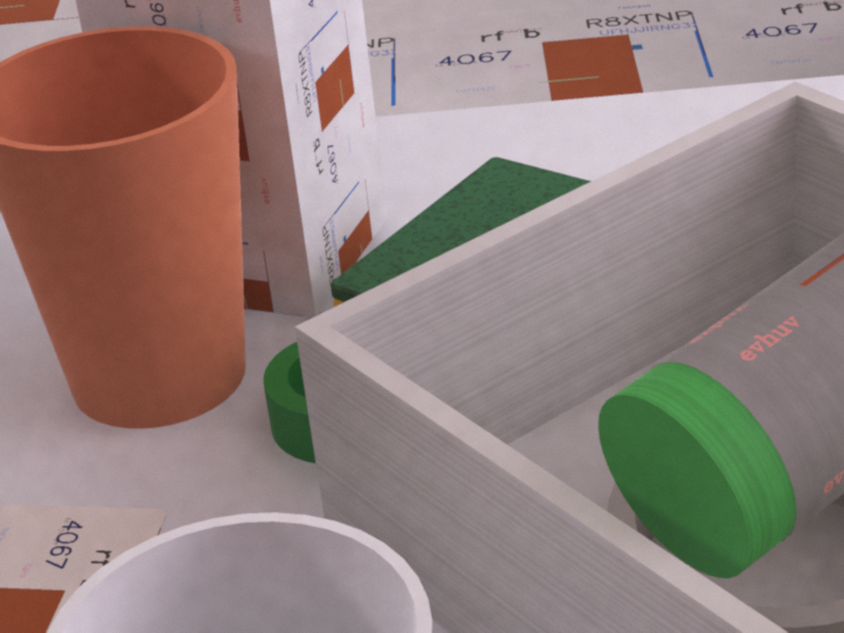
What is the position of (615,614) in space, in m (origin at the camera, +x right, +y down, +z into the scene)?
(0.046, 0.070, 0.447)

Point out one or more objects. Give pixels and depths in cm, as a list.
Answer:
- cup (129, 216): 56.5 cm

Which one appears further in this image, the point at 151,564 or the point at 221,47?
the point at 221,47

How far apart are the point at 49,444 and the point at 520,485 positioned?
214 mm

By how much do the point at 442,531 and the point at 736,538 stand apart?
0.307ft

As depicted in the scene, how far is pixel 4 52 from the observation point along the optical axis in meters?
2.435

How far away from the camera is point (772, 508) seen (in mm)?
433

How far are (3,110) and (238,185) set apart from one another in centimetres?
7.9

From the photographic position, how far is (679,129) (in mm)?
757

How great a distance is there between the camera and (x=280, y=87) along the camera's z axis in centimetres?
61.5

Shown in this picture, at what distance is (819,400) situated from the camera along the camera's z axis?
1.437ft

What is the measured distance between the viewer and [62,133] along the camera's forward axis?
2.048ft

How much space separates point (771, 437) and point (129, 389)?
247mm

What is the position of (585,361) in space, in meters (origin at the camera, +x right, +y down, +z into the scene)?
(0.051, 0.014, 0.597)

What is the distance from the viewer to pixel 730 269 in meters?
0.625

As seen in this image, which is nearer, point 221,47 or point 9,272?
point 221,47

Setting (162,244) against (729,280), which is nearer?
(162,244)

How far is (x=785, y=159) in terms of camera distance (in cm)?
62.1
